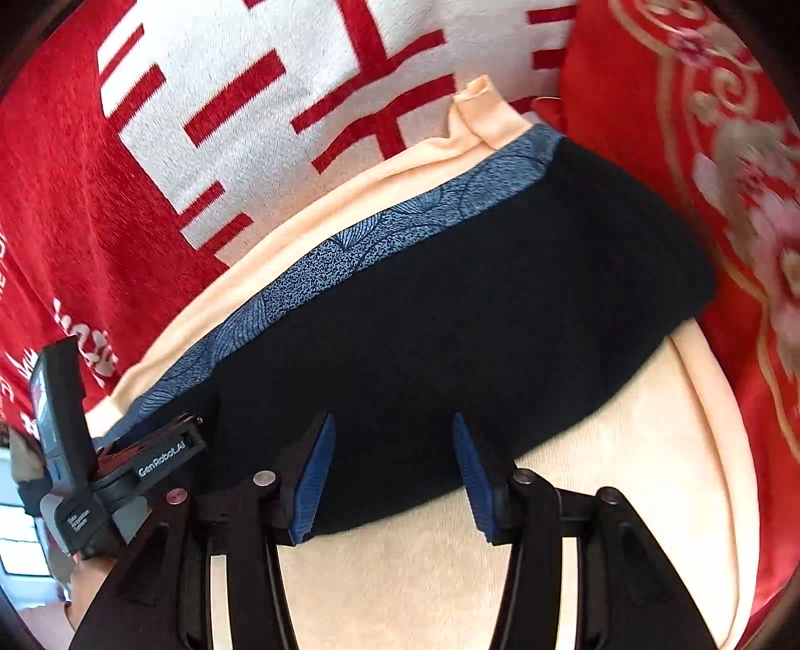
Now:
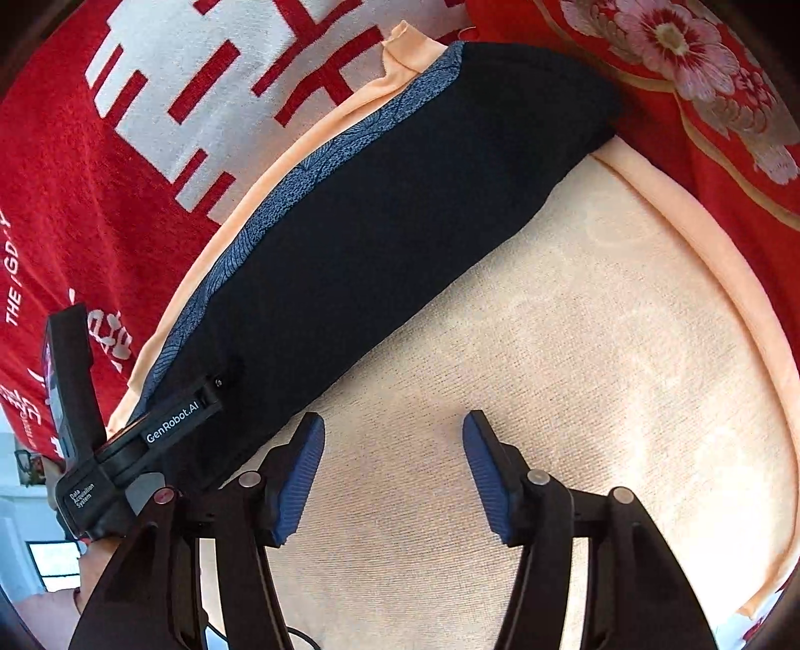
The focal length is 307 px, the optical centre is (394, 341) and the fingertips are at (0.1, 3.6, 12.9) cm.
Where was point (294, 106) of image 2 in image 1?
[336, 151]
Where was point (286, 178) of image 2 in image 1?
[318, 251]
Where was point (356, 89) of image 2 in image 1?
[410, 144]
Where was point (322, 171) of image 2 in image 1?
[365, 259]
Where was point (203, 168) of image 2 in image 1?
[217, 205]
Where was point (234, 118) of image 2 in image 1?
[263, 153]
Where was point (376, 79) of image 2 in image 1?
[435, 138]
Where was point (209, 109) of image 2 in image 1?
[234, 135]
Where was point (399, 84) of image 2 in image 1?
[461, 151]
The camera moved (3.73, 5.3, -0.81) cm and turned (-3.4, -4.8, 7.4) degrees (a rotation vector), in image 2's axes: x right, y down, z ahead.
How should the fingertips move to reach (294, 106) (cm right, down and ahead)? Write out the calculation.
Match in image 1: (336, 151)
Lens distortion: too large to triangulate
Depth ≈ 17.9 cm
Right of the camera ≈ -7.9 cm
Down from the camera ≈ -18.5 cm
Offset = (right, down, depth) - fingertips = (-7.9, -18.5, 17.9) - (0.1, 3.6, 12.9) = (-8.0, -22.1, 5.0) cm
Between the fingers? no
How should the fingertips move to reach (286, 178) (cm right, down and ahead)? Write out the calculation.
Match in image 1: (318, 251)
Lens distortion: too large to triangulate
Depth ≈ 18.1 cm
Right of the camera ≈ -7.5 cm
Down from the camera ≈ -11.2 cm
Offset = (right, down, depth) - fingertips = (-7.5, -11.2, 18.1) - (0.1, 3.6, 12.9) = (-7.6, -14.8, 5.2) cm
Between the fingers? no
